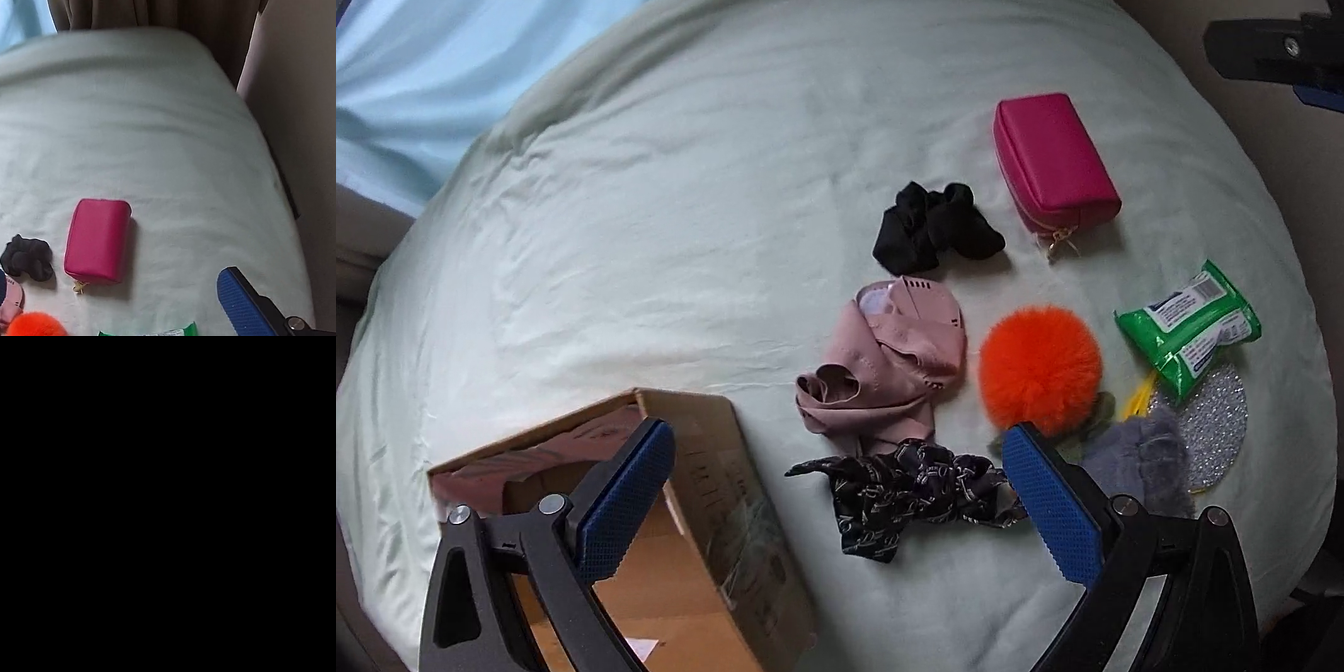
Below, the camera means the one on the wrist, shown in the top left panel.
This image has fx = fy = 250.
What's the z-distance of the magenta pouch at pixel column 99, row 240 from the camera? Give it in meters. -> 0.249 m
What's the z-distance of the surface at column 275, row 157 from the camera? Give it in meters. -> 0.627 m
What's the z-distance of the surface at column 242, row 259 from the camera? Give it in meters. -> 0.300 m
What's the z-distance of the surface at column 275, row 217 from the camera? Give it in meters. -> 0.336 m
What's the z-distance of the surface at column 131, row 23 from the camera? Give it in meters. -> 0.552 m
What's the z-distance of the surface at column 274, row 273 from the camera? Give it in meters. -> 0.293 m
